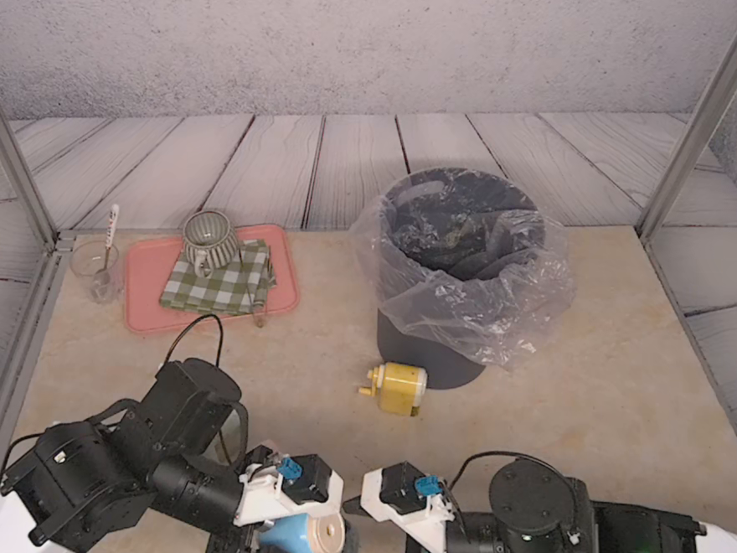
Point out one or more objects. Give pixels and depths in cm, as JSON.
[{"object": "ribbed grey cup", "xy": [211, 245], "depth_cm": 111.2}, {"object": "clear glass with stick", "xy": [98, 260], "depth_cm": 112.6}, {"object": "dark grey trash bin", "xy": [458, 248], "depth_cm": 97.4}, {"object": "green checkered cloth", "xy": [244, 285], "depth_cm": 113.2}, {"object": "pink plastic tray", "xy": [150, 260], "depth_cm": 118.8}, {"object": "clear plastic bin liner", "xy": [463, 253], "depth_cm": 99.1}]
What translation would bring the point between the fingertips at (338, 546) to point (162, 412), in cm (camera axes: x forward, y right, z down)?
-10.7, -14.1, -14.9
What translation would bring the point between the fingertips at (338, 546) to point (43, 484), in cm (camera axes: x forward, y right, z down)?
-15.0, -21.4, -10.7
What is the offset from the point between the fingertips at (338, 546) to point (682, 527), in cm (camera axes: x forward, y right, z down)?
-10.2, 26.4, -5.8
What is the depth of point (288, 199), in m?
1.218
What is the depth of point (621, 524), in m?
0.506
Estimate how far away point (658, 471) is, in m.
0.922
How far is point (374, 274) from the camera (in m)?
0.942
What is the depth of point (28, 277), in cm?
121.7
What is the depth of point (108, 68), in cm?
101.2
